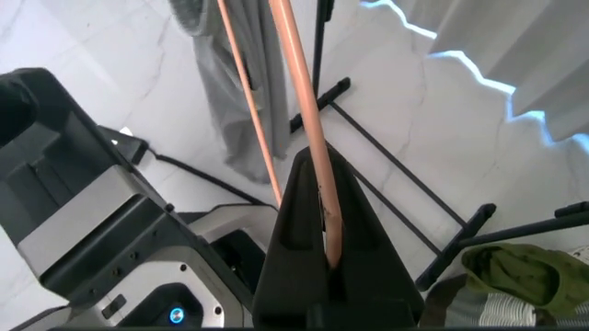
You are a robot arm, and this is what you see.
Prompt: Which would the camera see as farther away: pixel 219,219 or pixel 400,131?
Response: Pixel 400,131 is further.

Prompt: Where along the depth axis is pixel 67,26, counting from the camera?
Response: Around 139.1 cm.

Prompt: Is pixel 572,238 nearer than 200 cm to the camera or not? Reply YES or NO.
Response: YES.

